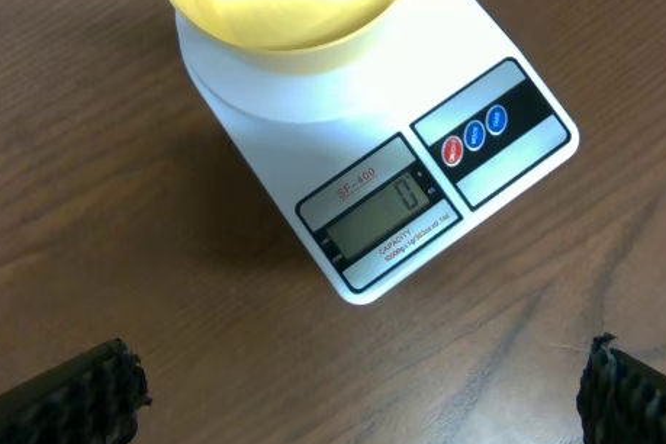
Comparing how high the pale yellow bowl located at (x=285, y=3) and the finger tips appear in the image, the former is higher.
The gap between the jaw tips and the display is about 6 inches.
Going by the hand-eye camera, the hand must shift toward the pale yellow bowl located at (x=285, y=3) up.
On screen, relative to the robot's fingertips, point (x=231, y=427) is lower.
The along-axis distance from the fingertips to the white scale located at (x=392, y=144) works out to 6 inches.
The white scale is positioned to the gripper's right.
